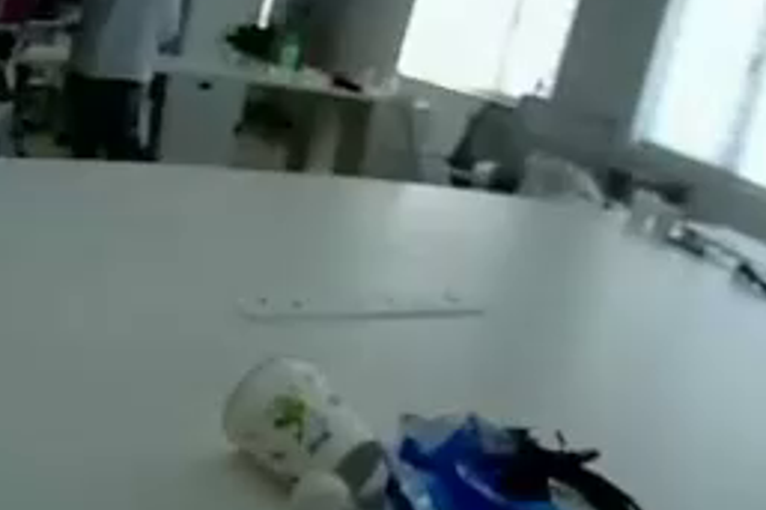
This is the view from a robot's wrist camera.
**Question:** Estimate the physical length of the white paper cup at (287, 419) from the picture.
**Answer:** Around 9.5 centimeters

